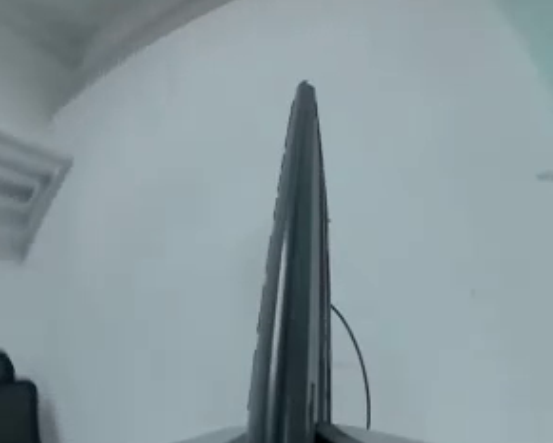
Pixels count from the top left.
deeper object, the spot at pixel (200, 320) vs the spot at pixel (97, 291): The spot at pixel (97, 291).
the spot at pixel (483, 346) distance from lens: 22.3 inches.
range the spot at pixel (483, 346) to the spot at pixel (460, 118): 25.4 inches.
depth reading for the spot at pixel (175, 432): 30.8 inches.
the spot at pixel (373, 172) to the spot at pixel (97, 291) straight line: 44.9 inches.
